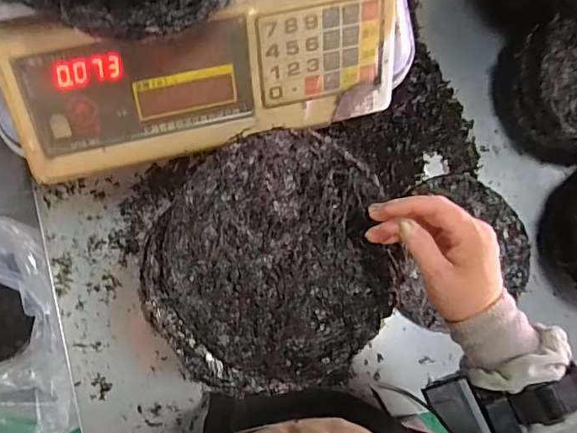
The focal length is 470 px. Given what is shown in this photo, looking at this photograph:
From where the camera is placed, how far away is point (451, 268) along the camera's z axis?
343mm

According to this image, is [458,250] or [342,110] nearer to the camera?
[458,250]

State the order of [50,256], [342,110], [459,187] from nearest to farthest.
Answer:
[342,110]
[50,256]
[459,187]

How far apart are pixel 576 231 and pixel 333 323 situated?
1.277 feet

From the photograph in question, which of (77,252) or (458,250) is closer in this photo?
(458,250)

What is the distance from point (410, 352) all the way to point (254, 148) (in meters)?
0.374

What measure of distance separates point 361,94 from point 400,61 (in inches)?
3.78

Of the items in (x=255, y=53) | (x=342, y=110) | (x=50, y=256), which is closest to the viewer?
(x=255, y=53)

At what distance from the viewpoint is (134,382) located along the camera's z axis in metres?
0.541

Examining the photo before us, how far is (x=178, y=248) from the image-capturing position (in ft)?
1.200

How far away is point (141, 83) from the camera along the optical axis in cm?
37.9

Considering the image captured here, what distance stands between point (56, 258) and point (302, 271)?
1.075 feet

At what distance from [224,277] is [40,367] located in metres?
0.397

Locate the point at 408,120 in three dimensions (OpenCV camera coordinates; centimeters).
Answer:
(15.1, -12.2, 65.2)

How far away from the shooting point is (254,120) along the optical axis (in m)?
0.420

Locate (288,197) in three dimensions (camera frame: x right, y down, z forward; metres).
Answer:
(-0.002, -0.015, 0.402)

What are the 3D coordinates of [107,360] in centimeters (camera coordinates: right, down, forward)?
(-21.9, 17.4, 53.7)

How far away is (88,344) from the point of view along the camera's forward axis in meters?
0.535

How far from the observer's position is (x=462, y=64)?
695mm

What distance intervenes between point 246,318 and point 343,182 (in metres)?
0.144

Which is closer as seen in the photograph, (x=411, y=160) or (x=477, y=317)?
(x=477, y=317)

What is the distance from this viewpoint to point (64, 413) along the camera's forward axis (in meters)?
0.598

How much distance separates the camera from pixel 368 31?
419 mm
